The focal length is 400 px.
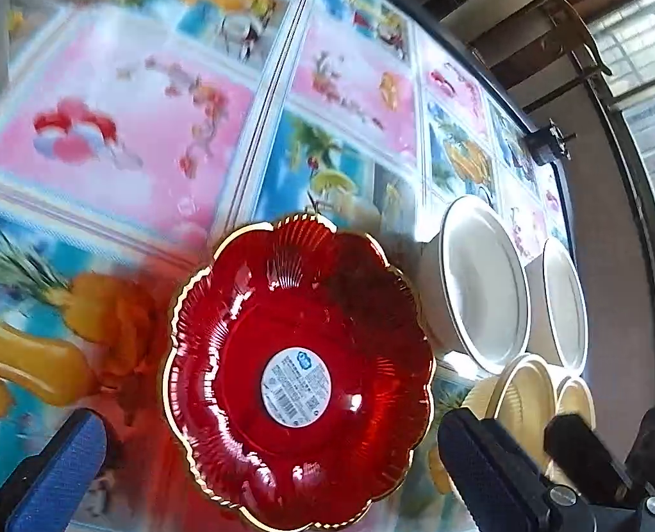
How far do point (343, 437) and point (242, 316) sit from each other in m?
0.093

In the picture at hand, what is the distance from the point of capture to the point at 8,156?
0.459ft

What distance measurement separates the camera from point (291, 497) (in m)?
0.174

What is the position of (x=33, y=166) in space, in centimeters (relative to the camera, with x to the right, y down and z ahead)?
(-13.8, -5.2, 14.8)

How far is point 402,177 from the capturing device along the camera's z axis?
31.3 cm

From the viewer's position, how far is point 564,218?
61.2 cm

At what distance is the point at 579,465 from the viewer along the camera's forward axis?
105mm

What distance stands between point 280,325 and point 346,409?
65 mm

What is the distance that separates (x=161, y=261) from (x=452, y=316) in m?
0.168

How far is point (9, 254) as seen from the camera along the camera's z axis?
0.133 meters

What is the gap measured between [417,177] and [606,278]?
125.2cm

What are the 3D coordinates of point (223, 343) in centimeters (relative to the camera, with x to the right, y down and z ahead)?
(-5.0, 3.7, 18.5)

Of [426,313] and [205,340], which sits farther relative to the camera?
[426,313]

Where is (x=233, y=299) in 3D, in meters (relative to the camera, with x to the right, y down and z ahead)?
(-0.046, 0.016, 0.188)

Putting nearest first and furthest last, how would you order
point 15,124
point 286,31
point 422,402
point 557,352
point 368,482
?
point 15,124 < point 368,482 < point 422,402 < point 286,31 < point 557,352

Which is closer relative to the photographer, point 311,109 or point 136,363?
point 136,363

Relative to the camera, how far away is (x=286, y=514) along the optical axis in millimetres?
162

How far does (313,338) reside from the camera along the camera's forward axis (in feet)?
0.720

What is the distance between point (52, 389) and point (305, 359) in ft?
0.430

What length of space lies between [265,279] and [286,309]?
2.1 cm

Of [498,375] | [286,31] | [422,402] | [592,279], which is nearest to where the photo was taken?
[422,402]

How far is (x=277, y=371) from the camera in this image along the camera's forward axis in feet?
0.657
